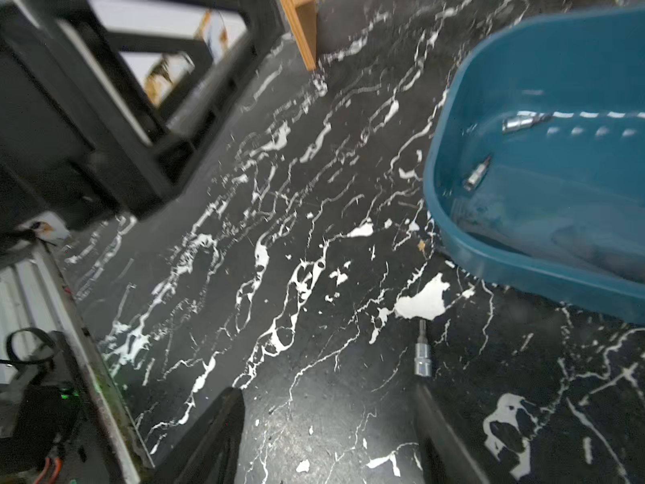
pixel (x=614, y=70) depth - 17.3 centimetres
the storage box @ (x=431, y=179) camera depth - 15.4 centimetres
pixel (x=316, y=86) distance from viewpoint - 34.3 centimetres
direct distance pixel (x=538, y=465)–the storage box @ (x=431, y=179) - 15.3 centimetres
